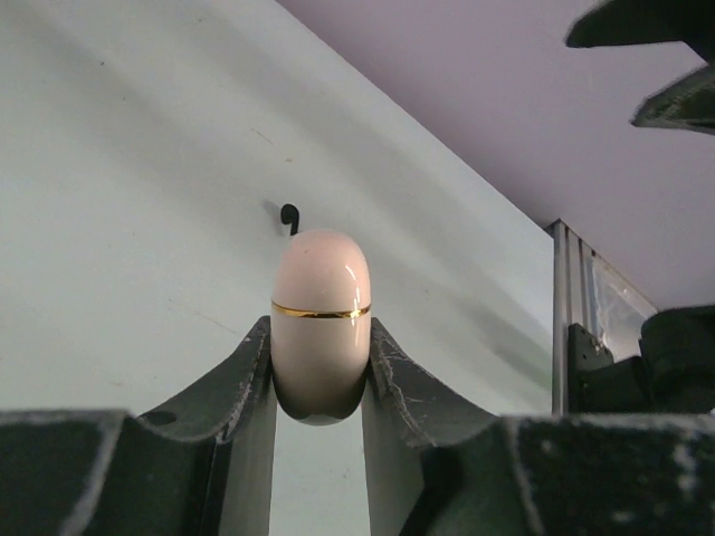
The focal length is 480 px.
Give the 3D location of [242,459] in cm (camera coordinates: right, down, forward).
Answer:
(-1.9, 3.2, 7.9)

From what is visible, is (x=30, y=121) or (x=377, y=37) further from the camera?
(x=377, y=37)

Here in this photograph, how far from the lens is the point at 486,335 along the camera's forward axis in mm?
491

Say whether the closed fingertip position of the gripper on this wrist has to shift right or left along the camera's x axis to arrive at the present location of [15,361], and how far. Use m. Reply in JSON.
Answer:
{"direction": "left", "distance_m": 0.168}

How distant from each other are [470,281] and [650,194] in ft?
1.14

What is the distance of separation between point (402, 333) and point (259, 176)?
0.610ft

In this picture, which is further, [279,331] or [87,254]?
[87,254]

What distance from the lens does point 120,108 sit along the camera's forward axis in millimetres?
369

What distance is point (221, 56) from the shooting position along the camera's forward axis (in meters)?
0.48

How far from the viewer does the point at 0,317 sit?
24.5cm

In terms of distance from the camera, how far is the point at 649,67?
59.4 centimetres

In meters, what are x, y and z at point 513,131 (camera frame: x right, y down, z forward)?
(0.217, -0.192, 0.686)

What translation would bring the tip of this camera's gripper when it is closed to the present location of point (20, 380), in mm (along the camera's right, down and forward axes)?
(-163, 39, 87)

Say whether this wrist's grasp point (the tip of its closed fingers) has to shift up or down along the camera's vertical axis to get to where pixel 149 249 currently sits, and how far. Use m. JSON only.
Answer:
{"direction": "up", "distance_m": 0.032}

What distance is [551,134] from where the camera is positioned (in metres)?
0.68

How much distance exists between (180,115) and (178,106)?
0.01m

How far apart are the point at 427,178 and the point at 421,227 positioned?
0.09 metres

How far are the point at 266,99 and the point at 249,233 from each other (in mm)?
182

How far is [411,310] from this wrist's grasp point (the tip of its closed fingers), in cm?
30.2

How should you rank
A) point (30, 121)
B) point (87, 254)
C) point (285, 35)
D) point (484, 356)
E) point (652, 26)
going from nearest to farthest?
point (652, 26), point (87, 254), point (30, 121), point (484, 356), point (285, 35)

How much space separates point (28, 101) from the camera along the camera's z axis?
32.4 cm

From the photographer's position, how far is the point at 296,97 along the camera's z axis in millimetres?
521

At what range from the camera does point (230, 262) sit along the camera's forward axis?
13.92 inches

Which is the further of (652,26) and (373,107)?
(373,107)

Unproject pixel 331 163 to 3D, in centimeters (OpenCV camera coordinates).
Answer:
(-2.8, -10.7, 49.3)

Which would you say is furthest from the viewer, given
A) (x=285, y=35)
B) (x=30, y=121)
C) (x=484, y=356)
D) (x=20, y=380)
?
(x=285, y=35)

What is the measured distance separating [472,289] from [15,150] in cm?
42.1
